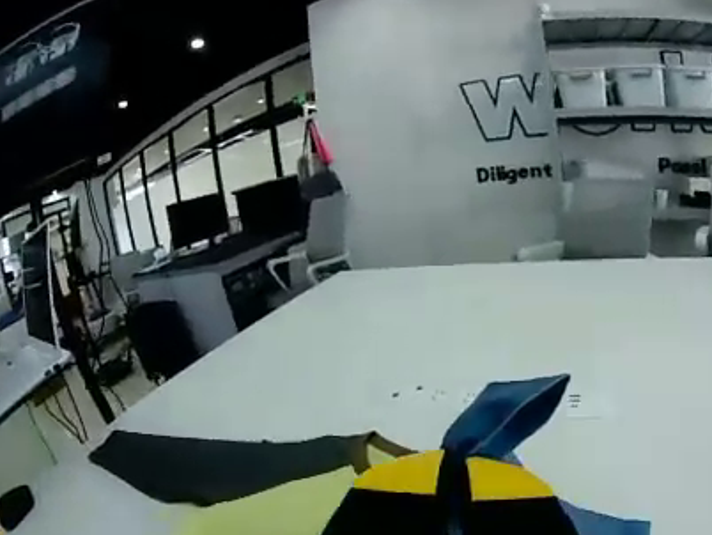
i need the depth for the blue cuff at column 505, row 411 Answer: 11.7 cm.
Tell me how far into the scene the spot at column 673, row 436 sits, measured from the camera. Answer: 24.0 cm.
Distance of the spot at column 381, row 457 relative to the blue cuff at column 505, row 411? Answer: 28.2 cm.
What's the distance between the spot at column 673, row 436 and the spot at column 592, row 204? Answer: 162.8 cm.
